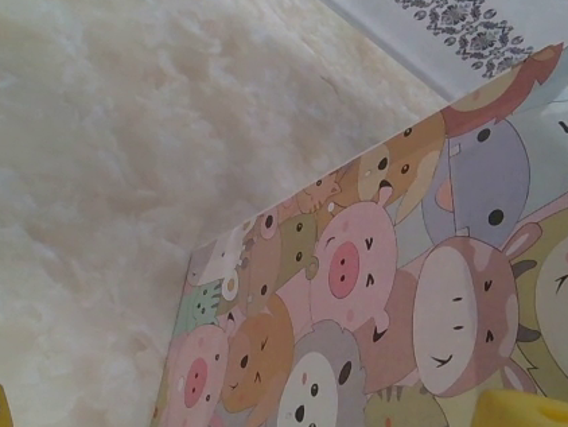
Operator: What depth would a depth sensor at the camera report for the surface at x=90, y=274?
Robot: 326 mm
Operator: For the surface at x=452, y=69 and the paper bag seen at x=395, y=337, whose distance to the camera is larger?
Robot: the surface at x=452, y=69
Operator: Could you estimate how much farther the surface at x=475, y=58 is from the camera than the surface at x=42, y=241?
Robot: 414 mm
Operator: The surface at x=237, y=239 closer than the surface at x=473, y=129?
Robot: no
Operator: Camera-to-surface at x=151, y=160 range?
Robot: 387 mm
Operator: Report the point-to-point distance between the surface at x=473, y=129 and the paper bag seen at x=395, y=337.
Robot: 85 mm
